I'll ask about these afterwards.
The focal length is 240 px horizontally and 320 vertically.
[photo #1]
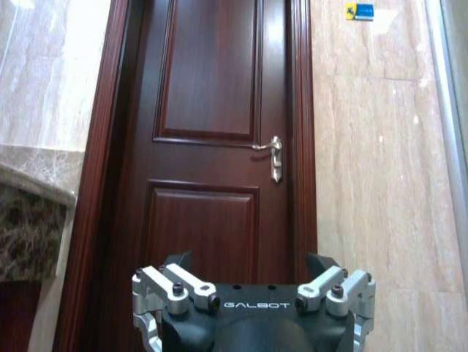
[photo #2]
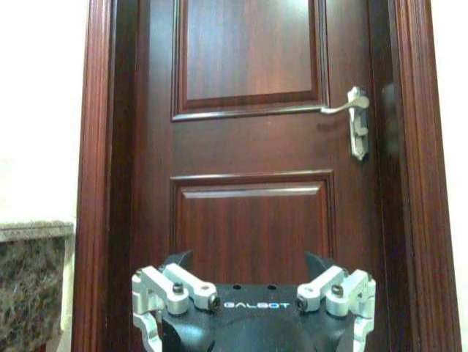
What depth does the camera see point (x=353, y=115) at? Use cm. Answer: Estimated at 62.8cm.
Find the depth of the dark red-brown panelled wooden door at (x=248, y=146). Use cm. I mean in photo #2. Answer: Depth: 66.8cm.
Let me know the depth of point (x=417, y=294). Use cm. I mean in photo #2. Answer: It's 48.6cm away.
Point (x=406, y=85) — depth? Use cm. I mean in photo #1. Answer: Somewhere near 95.5cm.
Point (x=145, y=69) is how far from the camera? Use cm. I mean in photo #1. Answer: About 106.3cm from the camera.
